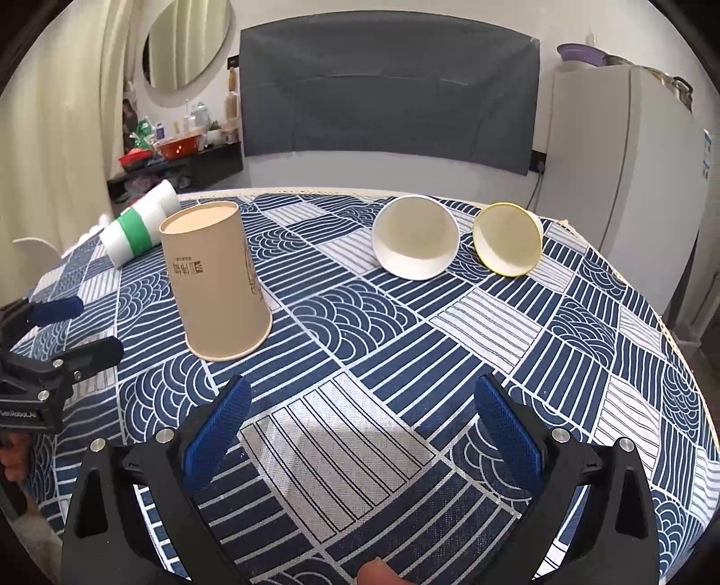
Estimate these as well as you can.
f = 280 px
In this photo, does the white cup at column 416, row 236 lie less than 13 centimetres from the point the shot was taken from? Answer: no
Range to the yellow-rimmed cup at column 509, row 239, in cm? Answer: 25.0 centimetres
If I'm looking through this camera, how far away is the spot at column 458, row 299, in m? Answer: 0.224 metres
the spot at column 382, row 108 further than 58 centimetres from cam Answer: yes
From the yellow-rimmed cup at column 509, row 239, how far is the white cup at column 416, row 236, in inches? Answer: 4.0 inches
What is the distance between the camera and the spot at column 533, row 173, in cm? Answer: 84.9 centimetres
